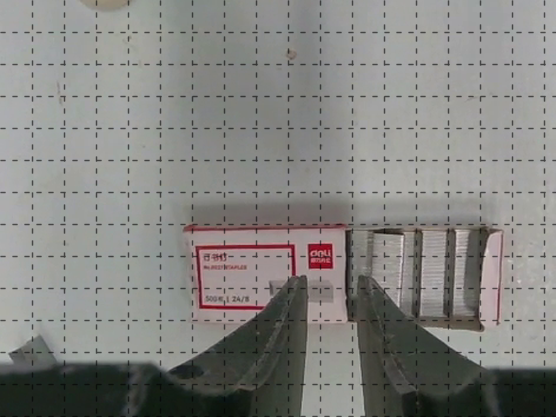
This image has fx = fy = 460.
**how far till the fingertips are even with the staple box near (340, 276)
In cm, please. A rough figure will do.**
2

